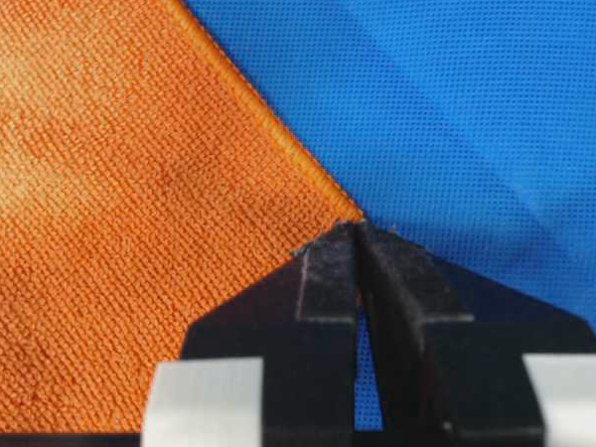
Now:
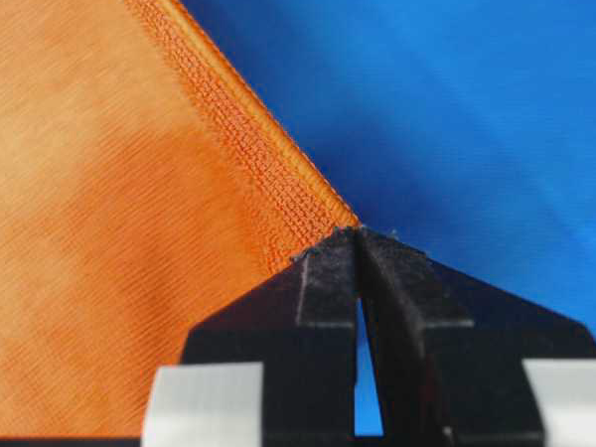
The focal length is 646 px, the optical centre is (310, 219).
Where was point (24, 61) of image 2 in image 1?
out of view
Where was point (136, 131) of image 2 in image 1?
out of view
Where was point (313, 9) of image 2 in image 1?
out of view
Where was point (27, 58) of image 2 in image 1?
out of view
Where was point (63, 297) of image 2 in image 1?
out of view
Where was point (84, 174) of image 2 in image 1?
out of view
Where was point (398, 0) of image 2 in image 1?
out of view
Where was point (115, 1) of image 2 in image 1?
out of view
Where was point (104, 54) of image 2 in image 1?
out of view
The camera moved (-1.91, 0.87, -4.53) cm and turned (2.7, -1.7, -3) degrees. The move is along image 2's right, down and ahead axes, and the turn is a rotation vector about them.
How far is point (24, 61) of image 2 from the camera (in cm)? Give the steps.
In image 1: out of view, so can't triangulate
Depth ≈ 21.8 cm
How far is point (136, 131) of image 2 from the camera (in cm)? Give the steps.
In image 1: out of view, so can't triangulate
Depth ≈ 20.9 cm
